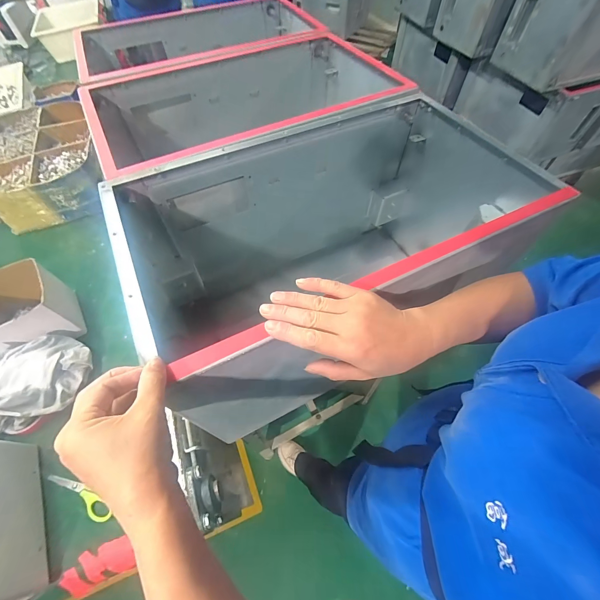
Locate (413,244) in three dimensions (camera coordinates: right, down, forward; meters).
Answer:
(0.283, -0.138, 0.736)

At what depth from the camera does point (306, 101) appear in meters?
0.730

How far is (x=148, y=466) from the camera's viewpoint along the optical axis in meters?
0.182

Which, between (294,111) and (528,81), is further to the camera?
(528,81)

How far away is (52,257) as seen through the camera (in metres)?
0.770

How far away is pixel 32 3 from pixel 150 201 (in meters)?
2.295

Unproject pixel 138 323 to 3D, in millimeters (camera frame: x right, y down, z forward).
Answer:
(-147, 22, 271)

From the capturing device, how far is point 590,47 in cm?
105.3

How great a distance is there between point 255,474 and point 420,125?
1179 millimetres

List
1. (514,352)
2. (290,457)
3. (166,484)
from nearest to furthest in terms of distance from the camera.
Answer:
(166,484) → (514,352) → (290,457)

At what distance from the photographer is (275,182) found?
1.655 feet

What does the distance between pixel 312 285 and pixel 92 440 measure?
19.6cm

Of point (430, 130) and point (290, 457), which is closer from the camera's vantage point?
point (430, 130)

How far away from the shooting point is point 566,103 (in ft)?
3.917

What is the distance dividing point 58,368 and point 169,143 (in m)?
0.517

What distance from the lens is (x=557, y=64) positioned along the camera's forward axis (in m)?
1.073

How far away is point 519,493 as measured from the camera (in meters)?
0.176

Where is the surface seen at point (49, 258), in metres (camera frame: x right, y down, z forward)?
(-0.644, -0.108, 0.761)

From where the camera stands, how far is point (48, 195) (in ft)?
2.387

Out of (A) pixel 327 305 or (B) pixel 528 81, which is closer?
(A) pixel 327 305

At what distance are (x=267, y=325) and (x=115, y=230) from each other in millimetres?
219

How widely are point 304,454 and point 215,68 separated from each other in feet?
3.797

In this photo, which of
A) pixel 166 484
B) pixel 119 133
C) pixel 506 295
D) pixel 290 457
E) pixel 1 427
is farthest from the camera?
pixel 290 457
